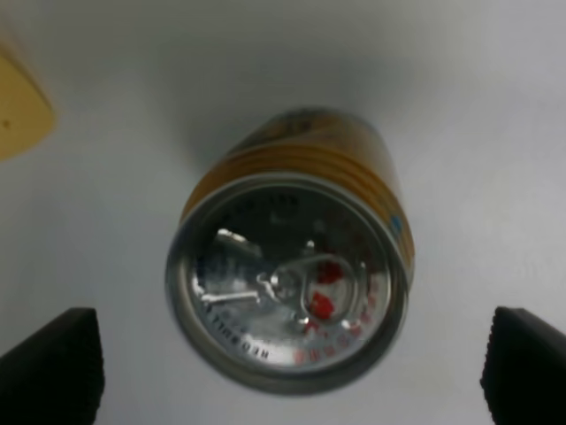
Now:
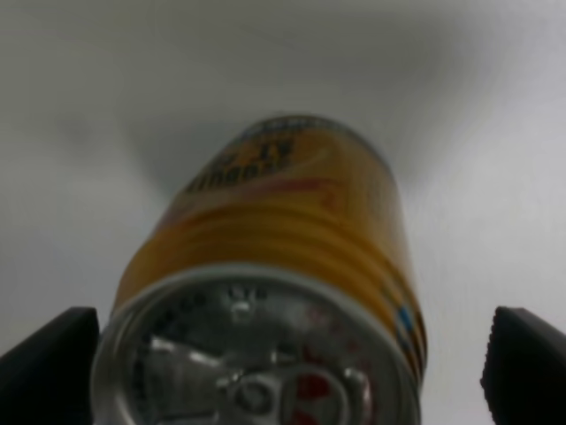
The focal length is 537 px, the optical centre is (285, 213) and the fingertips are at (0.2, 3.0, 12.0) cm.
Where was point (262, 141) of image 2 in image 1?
[286, 122]
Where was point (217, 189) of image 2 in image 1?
[255, 146]
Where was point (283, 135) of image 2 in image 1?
[302, 119]
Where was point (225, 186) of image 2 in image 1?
[260, 144]
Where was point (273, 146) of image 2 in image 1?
[295, 125]
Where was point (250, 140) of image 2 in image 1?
[277, 121]
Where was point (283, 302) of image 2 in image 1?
[309, 206]
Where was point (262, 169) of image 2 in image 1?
[288, 135]
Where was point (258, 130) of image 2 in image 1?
[283, 116]
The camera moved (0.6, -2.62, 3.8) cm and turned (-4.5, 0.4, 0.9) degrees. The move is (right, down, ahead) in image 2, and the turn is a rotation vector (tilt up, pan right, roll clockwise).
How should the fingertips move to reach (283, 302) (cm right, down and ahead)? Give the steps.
Same point in image 1: (309, 206)
Lens distortion: small
Without the rotation = (309, 206) rotated by (4.5, -0.4, -0.9) degrees = (305, 163)
Shift in y = 163 - 302 = -139 px
Pixels from centre = 163 - 213 = -50 px
Depth = (focal length · move down - pixels from centre · move ahead) / shift = (537 · (-2.62) - (-50) · 3.8) / (-139) = (-1406.94 - (-190)) / (-139) = -1216.94 / (-139) = 8.8 cm
Right of the camera = (x - centre x) · depth / focal length = (283 - 285) · 8.8 / 537 = 0.0 cm
Down from the camera = (y - centre y) · depth / focal length = (302 - 213) · 8.8 / 537 = 1.5 cm
Offset = (right, down, depth) - fingertips = (0.0, 1.5, 8.8) - (0.2, 3.0, 12.0) = (-0.2, -1.5, -3.2) cm
Would closing now pinch that exact spot? no
